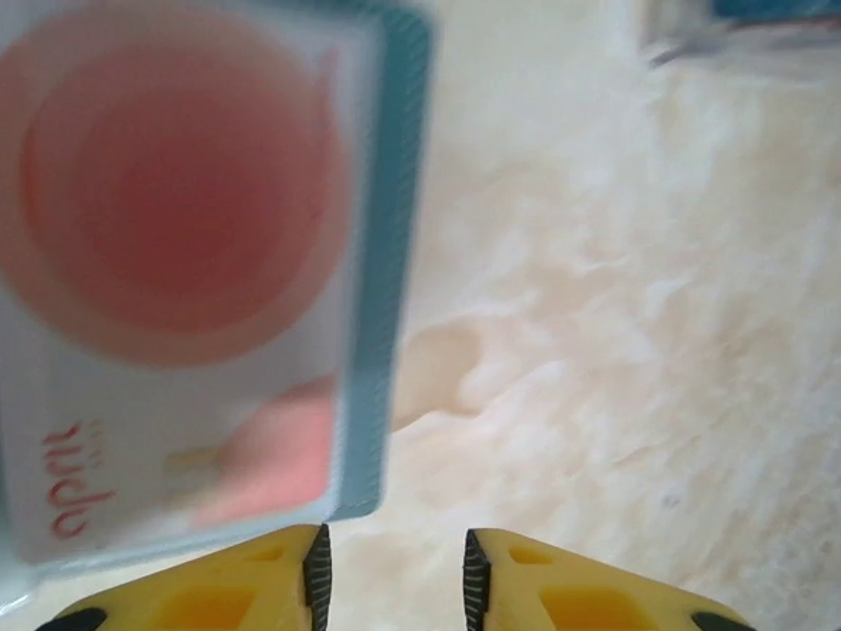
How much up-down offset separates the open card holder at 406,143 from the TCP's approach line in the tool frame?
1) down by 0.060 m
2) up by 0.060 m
2)
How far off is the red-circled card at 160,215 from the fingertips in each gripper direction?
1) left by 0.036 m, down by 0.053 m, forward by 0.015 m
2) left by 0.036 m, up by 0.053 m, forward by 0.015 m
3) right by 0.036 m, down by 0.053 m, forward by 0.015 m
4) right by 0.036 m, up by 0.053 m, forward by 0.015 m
2)
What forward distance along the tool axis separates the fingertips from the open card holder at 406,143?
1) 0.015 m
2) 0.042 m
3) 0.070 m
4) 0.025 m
2)
